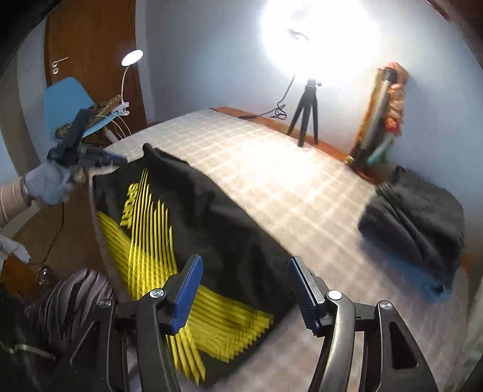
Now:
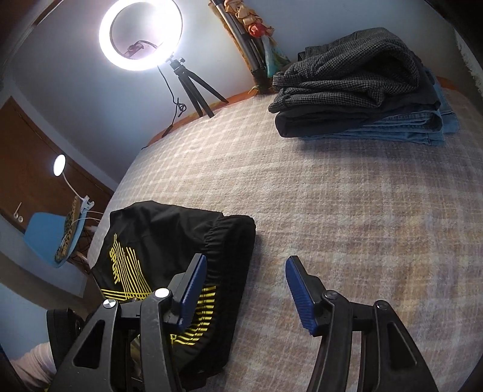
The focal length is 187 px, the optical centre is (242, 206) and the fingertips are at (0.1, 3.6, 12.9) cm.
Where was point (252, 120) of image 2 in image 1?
[335, 185]
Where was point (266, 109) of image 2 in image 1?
[348, 185]
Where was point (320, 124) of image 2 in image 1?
[382, 242]
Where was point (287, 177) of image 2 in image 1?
[344, 260]
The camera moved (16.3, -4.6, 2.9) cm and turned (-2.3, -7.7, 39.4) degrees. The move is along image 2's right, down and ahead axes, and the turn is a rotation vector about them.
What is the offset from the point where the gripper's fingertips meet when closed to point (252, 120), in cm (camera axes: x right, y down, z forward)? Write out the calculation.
Same point in image 1: (335, 185)
Lens distortion: too large to triangulate
Depth ≈ 28.6 cm
Right of the camera ≈ 1.7 cm
Down from the camera ≈ -14.4 cm
Offset = (right, down, depth) − fingertips = (1.7, -14.4, 28.6) − (0.1, 3.6, 12.9) = (1.6, -18.0, 15.7) cm
Between the fingers? no
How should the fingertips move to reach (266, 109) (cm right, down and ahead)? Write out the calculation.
Same point in image 1: (348, 185)
Lens distortion: too large to triangulate
Depth ≈ 28.1 cm
Right of the camera ≈ 4.0 cm
Down from the camera ≈ -16.3 cm
Offset = (right, down, depth) − fingertips = (4.0, -16.3, 28.1) − (0.1, 3.6, 12.9) = (3.9, -19.9, 15.2) cm
Between the fingers? no
